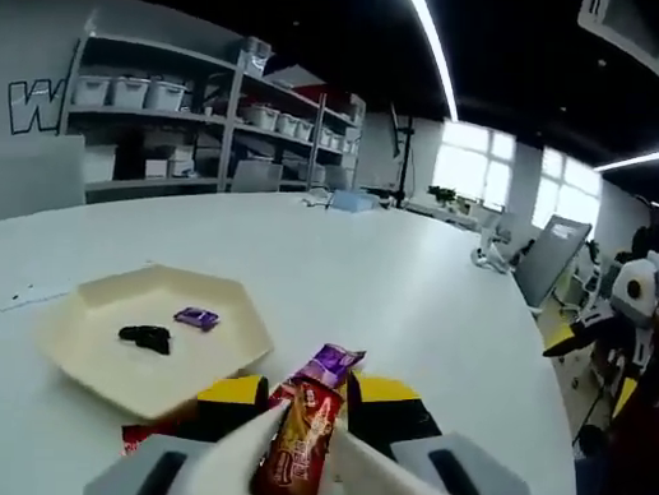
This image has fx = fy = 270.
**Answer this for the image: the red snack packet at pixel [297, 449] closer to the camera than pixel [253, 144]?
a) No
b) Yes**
b)

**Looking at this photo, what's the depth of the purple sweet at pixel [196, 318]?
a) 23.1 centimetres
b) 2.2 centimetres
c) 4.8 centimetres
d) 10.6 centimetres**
a)

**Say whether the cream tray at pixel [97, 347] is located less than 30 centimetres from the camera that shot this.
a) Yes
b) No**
a)

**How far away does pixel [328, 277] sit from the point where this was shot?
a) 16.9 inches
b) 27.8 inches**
a)

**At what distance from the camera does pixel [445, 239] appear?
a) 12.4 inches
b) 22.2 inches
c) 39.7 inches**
c)

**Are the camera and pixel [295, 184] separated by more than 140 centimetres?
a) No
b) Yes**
b)

